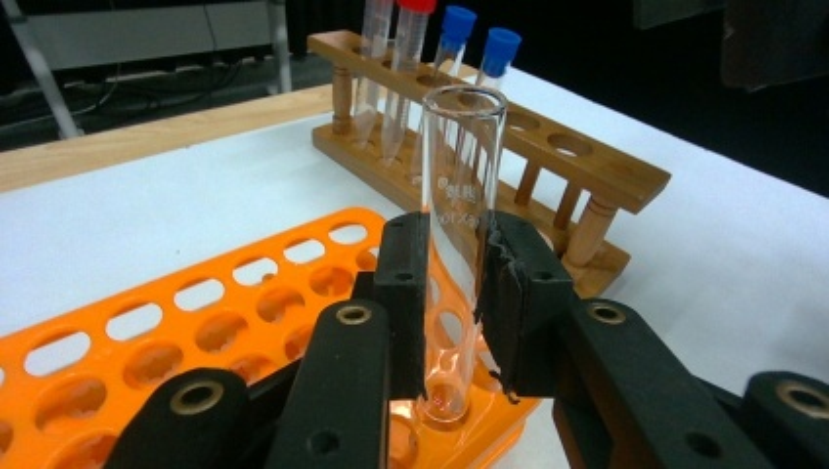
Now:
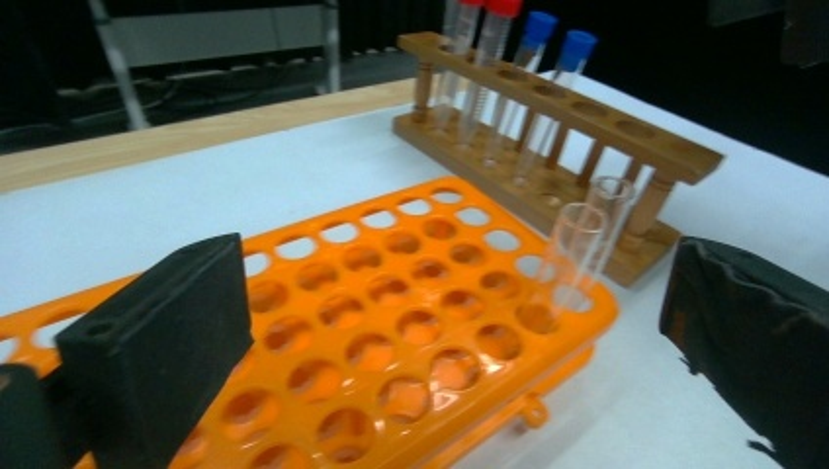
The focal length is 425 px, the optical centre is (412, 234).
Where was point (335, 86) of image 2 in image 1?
[287, 87]
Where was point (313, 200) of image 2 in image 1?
[207, 234]
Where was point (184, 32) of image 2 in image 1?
[115, 31]
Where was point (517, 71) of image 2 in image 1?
[438, 75]
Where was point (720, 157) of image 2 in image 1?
[666, 175]
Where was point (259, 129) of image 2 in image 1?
[161, 146]
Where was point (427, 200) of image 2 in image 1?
[322, 240]
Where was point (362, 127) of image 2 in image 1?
[279, 141]
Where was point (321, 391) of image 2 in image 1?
out of view
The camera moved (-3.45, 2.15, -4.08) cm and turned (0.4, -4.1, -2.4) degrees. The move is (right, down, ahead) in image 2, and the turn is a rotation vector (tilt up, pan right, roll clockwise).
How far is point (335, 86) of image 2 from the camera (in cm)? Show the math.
In image 1: (287, 87)
Lens distortion: small
With the camera's turn undone = (287, 87) rotated by (-0.4, 4.1, 2.4) degrees = (326, 88)
Shift in x = 326 − 335 = -9 px, too small to triangulate
Depth by eye ≈ 177.5 cm
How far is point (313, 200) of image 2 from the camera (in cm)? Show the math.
In image 1: (207, 234)
Lens distortion: small
With the camera's turn undone = (207, 234) rotated by (-0.4, 4.1, 2.4) degrees = (243, 229)
Shift in x = 243 − 313 = -70 px
Pixels from centre = 243 − 412 = -169 px
Depth = (focal length × move right − pixels from centre × move ahead) / shift = (425 × (-3.45) − (-169) × (-4.08)) / (-70) = (-1466.25 − 689.52) / (-70) = -2155.77 / (-70) = 30.8 cm
